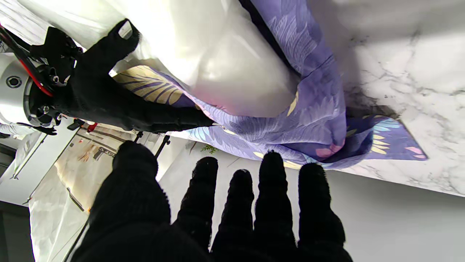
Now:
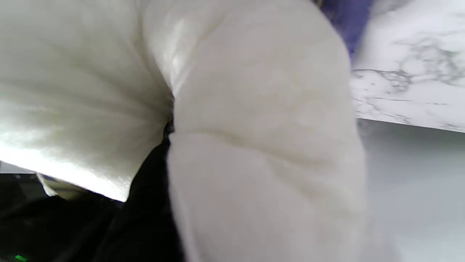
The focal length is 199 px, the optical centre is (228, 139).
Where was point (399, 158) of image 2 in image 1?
[377, 211]
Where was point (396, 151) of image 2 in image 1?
[375, 204]
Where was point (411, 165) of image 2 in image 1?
[389, 218]
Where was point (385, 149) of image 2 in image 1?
[365, 201]
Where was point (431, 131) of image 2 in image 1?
[404, 188]
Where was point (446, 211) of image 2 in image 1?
out of view
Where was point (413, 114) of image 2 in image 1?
[380, 164]
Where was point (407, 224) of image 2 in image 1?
out of view
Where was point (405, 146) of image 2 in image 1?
[383, 201]
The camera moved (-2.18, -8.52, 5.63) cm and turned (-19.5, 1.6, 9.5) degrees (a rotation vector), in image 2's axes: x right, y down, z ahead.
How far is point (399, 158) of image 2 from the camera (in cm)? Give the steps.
Same point in image 1: (377, 211)
Lens distortion: small
Without the rotation = (377, 211) rotated by (19.5, -1.6, -9.5) degrees = (367, 117)
Shift in y = 117 - 158 = -41 px
Pixels from centre = 117 - 139 = -22 px
Depth = (focal length * move down - pixels from centre * move ahead) / shift = (199 * (-8.52) - (-22) * 5.63) / (-41) = (-1695.48 - (-123.86)) / (-41) = -1571.62 / (-41) = 38.3 cm
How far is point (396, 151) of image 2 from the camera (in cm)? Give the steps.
Same point in image 1: (375, 204)
Lens distortion: small
Without the rotation = (375, 204) rotated by (19.5, -1.6, -9.5) degrees = (365, 111)
Shift in y = 111 - 151 = -40 px
Pixels from centre = 111 - 139 = -28 px
Depth = (focal length * move down - pixels from centre * move ahead) / shift = (199 * (-8.52) - (-28) * 5.63) / (-40) = (-1695.48 - (-157.64)) / (-40) = -1537.84 / (-40) = 38.4 cm
